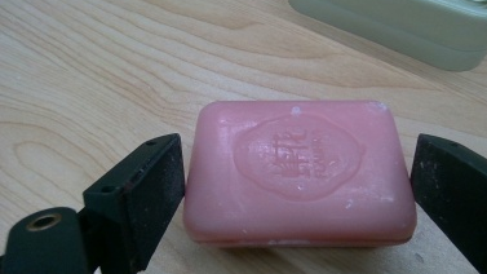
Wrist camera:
Distance (the bench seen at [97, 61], the green soap dish seen at [414, 22]) ... 173 mm.
measured depth of the pink soap ... 82 mm.
grip width for the pink soap ... 65 mm.
